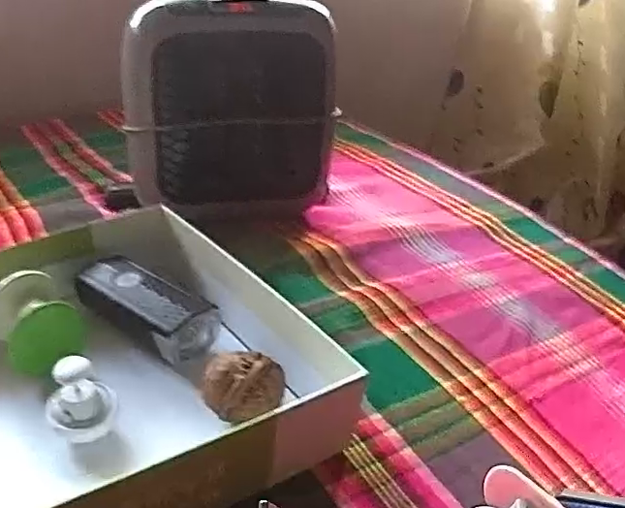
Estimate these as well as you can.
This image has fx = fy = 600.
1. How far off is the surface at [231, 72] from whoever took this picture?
30.6 cm
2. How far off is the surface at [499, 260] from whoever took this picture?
35.7 cm
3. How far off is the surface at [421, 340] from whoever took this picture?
27.0 cm
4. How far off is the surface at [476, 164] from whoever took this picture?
80.8 cm
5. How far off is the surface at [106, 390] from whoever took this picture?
19.6 cm
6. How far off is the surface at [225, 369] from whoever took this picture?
19.6 cm
